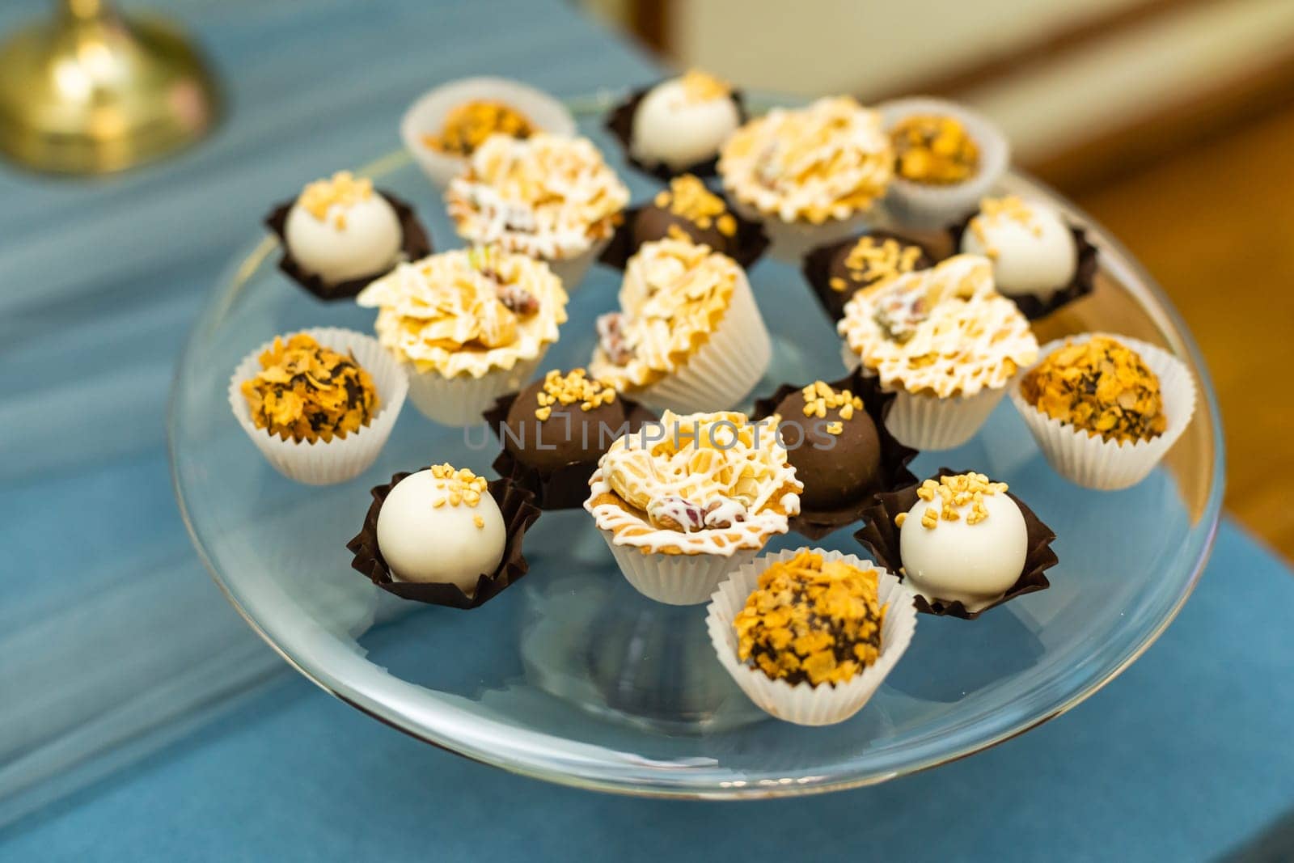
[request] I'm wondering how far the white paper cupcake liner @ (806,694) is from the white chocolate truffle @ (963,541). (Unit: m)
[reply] 0.062 meters
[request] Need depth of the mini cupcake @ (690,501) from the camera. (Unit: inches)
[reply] 20.1 inches
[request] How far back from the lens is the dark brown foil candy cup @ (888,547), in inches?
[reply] 20.6 inches
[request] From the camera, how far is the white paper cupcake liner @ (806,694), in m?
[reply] 0.476 meters
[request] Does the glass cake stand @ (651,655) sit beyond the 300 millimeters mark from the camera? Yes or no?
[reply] yes
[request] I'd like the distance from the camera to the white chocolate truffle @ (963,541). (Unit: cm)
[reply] 50.9 centimeters
